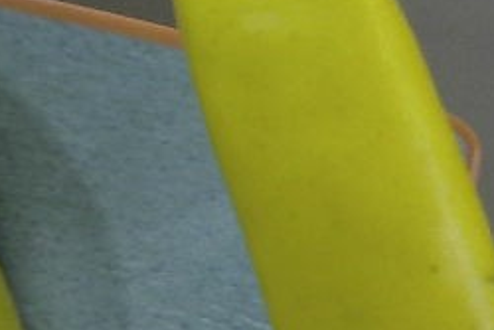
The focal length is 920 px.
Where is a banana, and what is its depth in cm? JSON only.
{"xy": [388, 295], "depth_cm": 12.4}
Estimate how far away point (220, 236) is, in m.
0.241
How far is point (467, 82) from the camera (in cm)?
29.0
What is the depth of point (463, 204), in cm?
13.0
